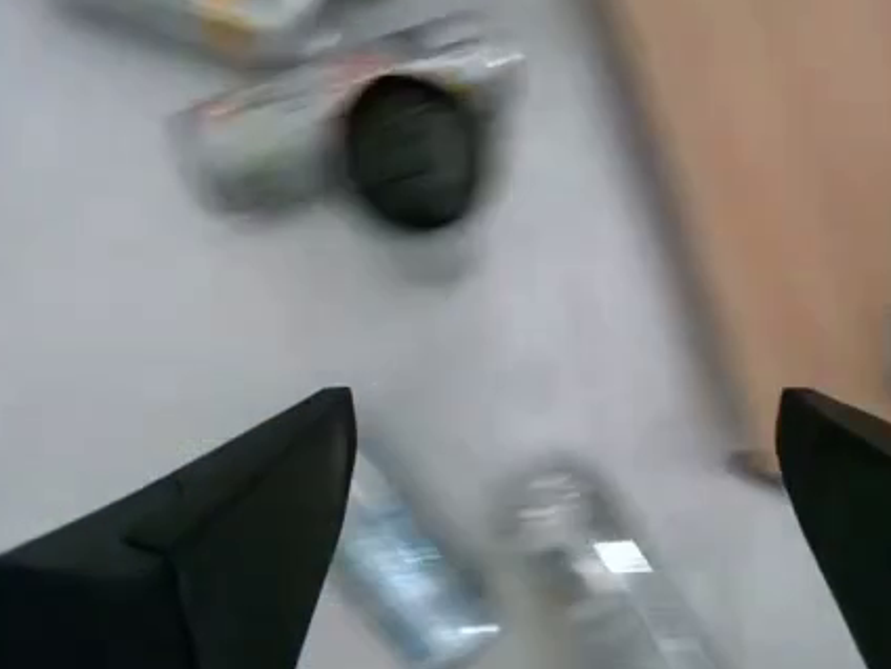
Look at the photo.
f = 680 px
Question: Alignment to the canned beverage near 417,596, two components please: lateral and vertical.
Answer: Left by 54 mm, down by 183 mm.

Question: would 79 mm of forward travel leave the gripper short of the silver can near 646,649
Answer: Yes.

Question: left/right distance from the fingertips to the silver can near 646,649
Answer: Right by 54 mm.

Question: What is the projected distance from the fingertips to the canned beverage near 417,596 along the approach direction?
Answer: 157 mm.

